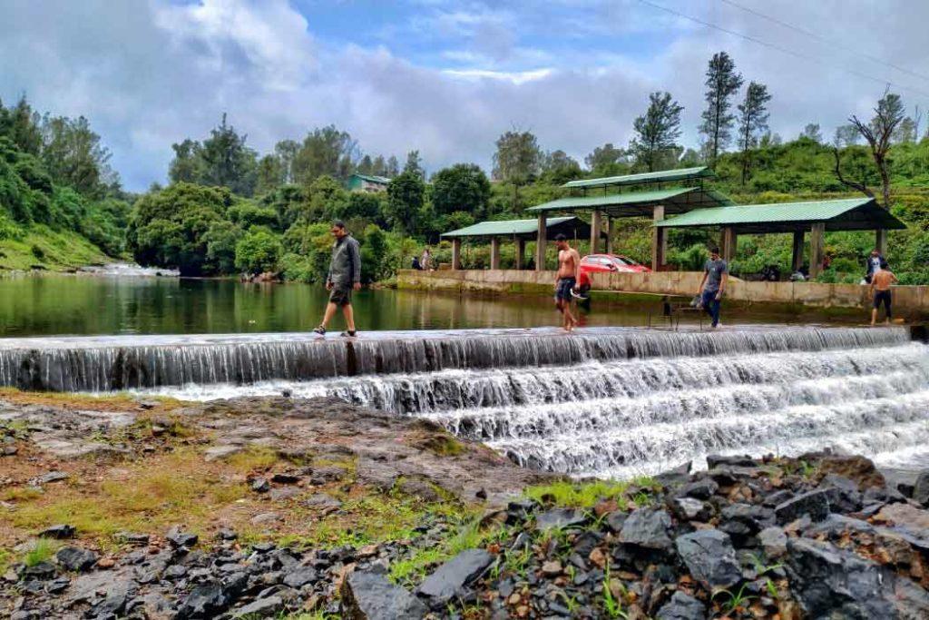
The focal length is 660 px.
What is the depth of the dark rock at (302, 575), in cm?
366.0
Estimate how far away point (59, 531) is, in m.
4.16
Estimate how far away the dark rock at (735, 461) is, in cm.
478.5
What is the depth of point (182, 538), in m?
4.15
